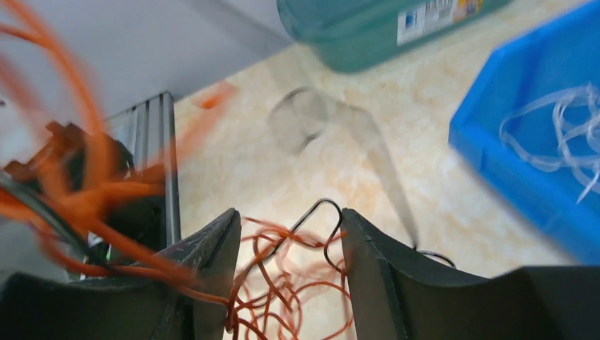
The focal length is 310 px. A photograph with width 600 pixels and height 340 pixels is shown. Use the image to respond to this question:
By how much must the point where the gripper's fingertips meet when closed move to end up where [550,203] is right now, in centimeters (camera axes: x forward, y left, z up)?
(6.3, -17.9, -0.2)

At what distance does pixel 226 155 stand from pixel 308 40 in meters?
0.192

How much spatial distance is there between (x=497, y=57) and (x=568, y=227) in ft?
0.437

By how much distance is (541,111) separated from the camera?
288 mm

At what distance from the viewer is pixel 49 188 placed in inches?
10.78

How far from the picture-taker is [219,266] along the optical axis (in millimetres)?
103

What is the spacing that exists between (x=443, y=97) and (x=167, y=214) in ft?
1.235

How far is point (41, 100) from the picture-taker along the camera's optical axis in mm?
551

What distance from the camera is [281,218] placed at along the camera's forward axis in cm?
33.8

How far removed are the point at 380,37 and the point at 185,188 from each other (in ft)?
1.083

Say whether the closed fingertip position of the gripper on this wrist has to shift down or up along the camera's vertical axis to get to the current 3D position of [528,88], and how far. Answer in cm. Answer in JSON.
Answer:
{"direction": "up", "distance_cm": 9.4}

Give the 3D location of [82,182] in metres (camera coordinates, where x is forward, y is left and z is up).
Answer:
(0.291, 0.209, -0.010)

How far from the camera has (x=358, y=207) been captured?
317mm

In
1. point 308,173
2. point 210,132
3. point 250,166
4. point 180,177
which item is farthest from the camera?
point 210,132

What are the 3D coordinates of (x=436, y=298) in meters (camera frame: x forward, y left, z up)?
(0.049, -0.022, -0.020)

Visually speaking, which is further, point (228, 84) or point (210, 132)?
point (228, 84)

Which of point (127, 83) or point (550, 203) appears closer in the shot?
point (550, 203)

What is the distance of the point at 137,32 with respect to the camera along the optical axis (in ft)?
1.711

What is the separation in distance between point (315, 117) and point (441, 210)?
0.678 ft

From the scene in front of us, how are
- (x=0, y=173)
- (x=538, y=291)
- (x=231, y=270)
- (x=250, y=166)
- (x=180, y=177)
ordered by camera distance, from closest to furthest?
(x=538, y=291), (x=231, y=270), (x=0, y=173), (x=250, y=166), (x=180, y=177)

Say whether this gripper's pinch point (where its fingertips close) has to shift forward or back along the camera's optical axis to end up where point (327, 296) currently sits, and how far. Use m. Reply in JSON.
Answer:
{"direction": "forward", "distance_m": 0.123}

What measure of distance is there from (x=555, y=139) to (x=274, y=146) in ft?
0.990

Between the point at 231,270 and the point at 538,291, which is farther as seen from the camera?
the point at 231,270

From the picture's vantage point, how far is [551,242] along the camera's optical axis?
244 mm

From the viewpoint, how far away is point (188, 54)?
0.569 meters

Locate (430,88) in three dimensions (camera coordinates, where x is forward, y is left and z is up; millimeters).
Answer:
(390, -167, 106)

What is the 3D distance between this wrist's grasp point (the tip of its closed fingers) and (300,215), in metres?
0.186
